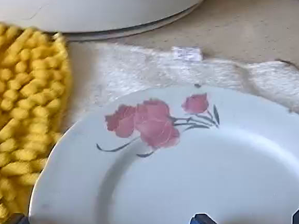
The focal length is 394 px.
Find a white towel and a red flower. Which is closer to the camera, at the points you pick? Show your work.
White towel: at (246, 77), depth: about 27.7 cm
Red flower: at (156, 124), depth: about 18.5 cm
Comparison: 18.5 < 27.7
Closer to the camera: red flower
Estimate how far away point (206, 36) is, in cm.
31.1
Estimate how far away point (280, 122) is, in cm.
18.8
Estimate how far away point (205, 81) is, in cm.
27.0
